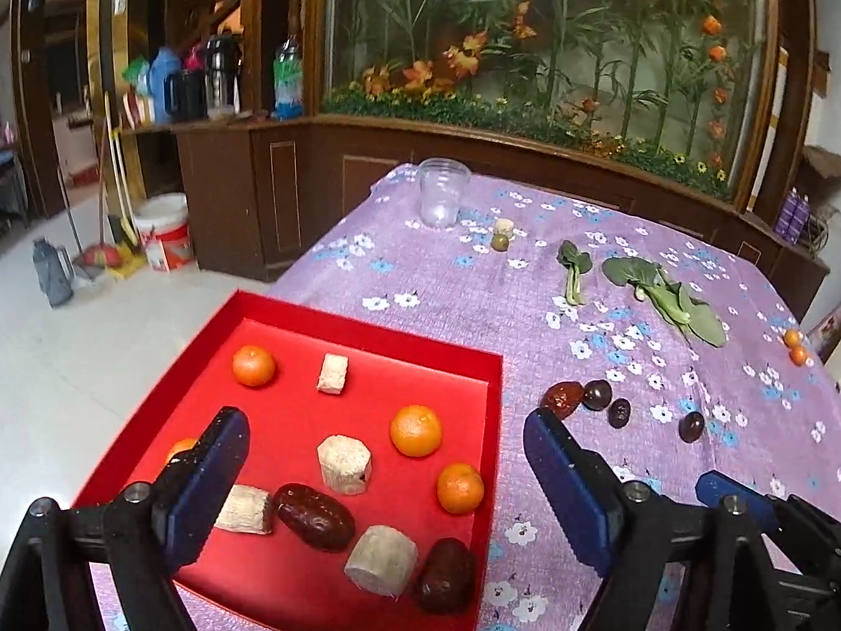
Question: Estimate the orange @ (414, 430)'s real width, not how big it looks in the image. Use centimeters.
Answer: 3.4

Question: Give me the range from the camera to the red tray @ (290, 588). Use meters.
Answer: 0.170

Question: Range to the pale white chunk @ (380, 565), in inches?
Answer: 6.3

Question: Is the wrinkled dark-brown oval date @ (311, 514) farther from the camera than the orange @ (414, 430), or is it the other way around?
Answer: orange

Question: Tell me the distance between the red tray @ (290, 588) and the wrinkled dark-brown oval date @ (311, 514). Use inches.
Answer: 2.0

